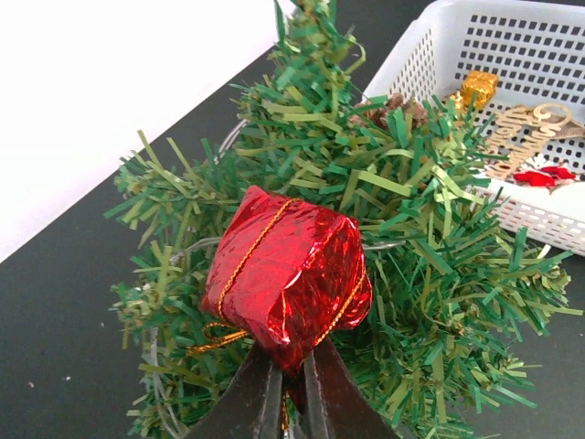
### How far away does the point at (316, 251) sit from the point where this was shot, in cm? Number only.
7.7

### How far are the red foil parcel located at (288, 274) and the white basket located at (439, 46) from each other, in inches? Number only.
18.7

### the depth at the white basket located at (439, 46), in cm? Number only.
44.6

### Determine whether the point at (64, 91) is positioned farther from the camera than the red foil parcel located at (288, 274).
yes

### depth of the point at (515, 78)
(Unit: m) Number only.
0.437

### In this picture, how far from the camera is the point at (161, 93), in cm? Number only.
50.9

